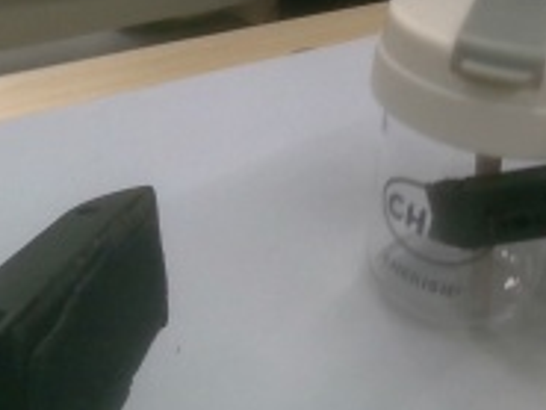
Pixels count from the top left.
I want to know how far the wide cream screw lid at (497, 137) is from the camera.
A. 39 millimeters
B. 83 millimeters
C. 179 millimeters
C. 179 millimeters
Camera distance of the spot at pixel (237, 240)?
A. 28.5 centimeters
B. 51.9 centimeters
A. 28.5 centimeters
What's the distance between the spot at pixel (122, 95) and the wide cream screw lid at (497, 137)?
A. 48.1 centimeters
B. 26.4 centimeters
B. 26.4 centimeters
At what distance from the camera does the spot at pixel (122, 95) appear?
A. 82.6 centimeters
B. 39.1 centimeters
B. 39.1 centimeters
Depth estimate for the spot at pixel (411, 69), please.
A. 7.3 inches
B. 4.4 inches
A. 7.3 inches
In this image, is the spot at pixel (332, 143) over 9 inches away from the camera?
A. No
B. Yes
B. Yes
